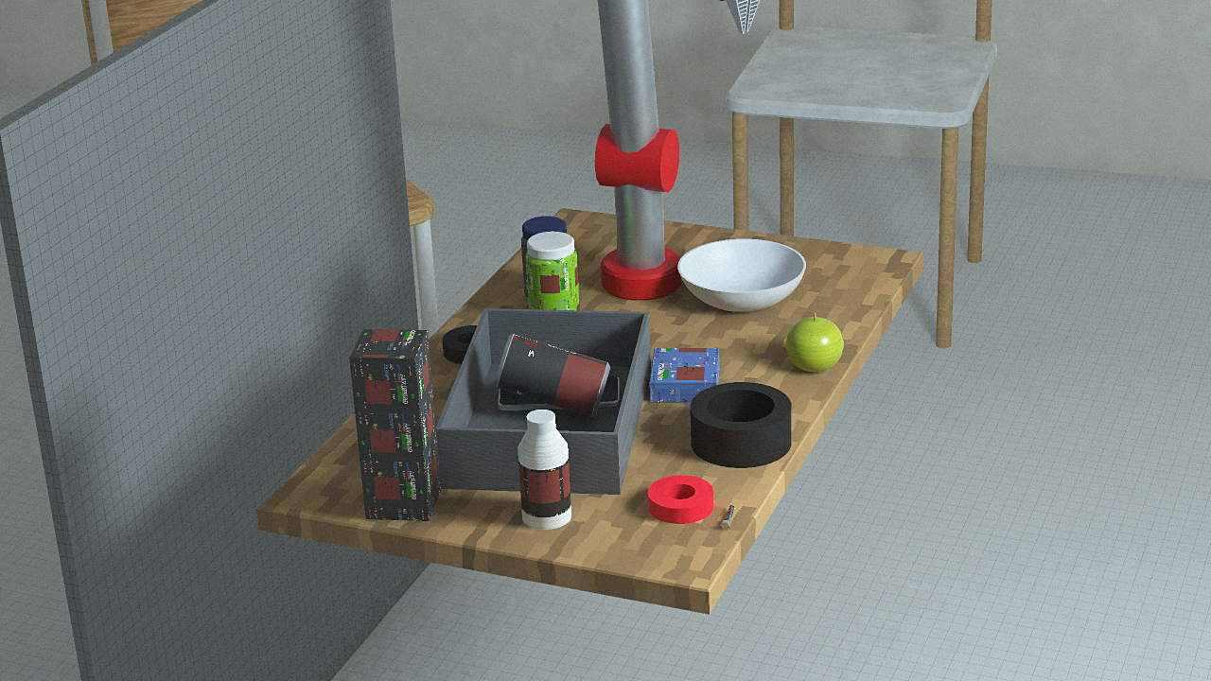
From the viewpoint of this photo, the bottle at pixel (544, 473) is 2.33 meters away.
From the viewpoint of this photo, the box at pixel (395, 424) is 2.34 meters away.
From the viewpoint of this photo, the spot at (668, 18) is 4.93 meters away.
